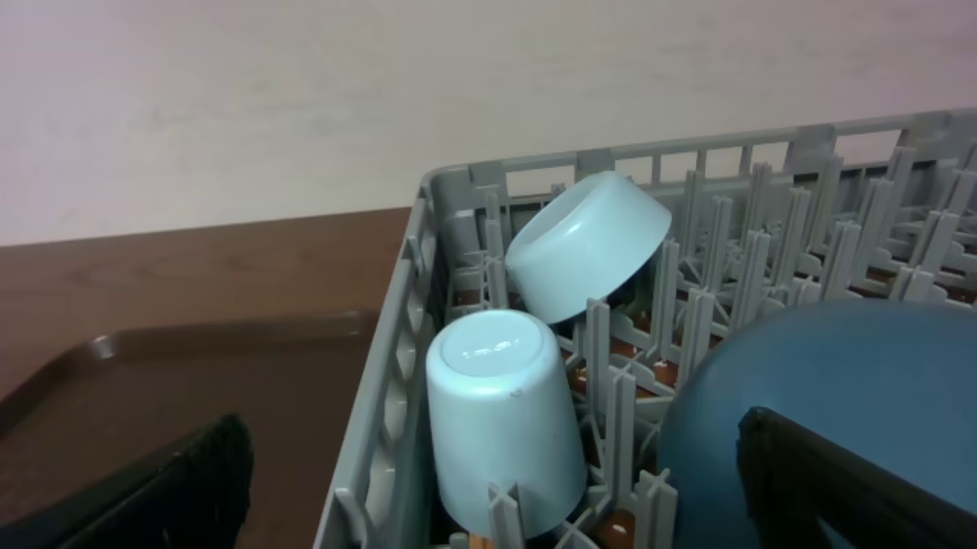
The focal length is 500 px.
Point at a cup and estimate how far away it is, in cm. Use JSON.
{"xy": [504, 403], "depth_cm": 19.3}
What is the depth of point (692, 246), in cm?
42.3
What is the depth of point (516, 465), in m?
0.204
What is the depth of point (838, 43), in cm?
50.8
